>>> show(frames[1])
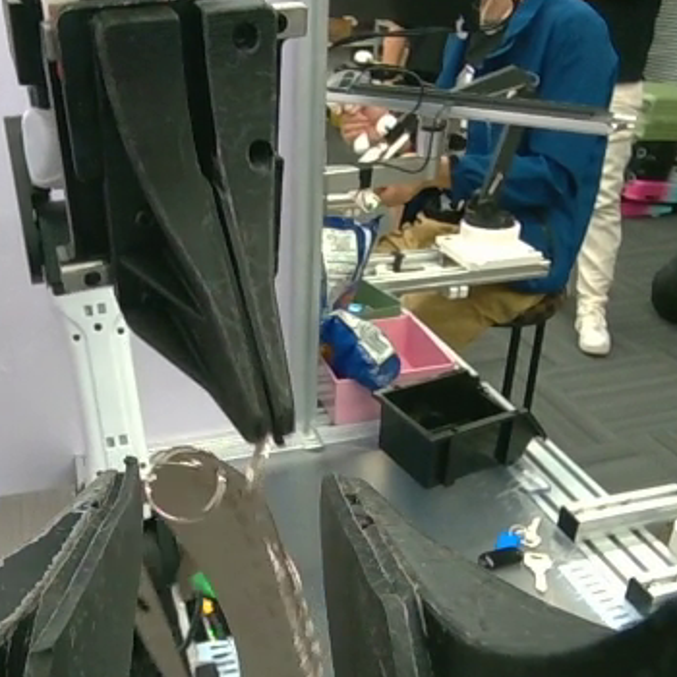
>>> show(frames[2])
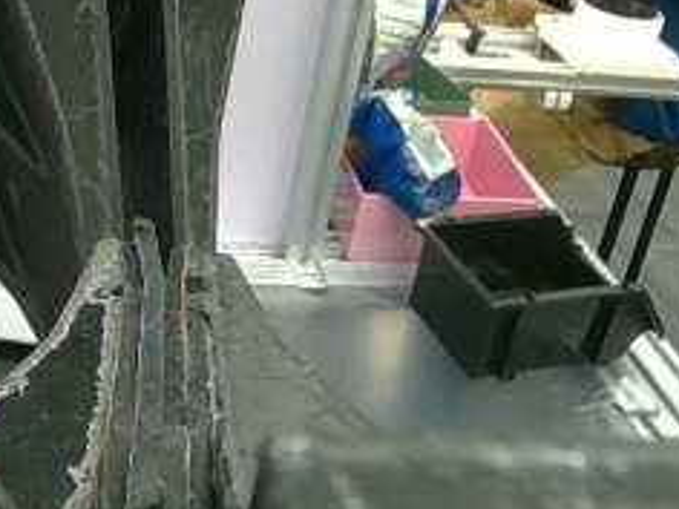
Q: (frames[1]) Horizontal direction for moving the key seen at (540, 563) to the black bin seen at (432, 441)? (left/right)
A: left
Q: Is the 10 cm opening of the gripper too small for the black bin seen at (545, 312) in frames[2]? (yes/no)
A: Yes.
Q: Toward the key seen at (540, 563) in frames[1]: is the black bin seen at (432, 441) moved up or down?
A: down
